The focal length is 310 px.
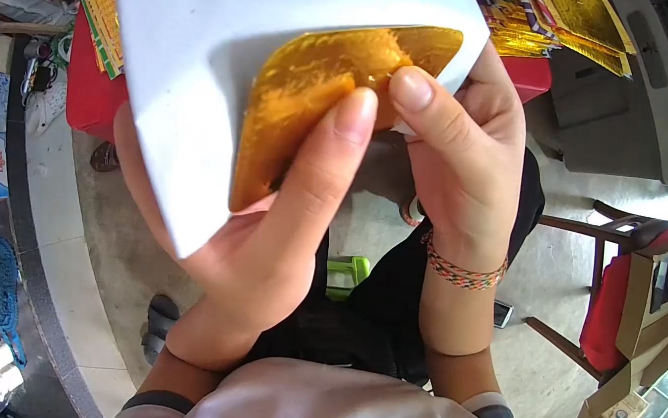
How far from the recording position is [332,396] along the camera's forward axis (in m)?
0.209

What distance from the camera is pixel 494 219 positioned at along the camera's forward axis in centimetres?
13.2

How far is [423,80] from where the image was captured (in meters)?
0.095

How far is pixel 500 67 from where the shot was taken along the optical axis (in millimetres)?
116

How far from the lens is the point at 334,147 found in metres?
0.084

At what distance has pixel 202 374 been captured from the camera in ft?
0.742

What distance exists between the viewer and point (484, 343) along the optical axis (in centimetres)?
27.3

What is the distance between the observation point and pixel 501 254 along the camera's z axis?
0.170 metres
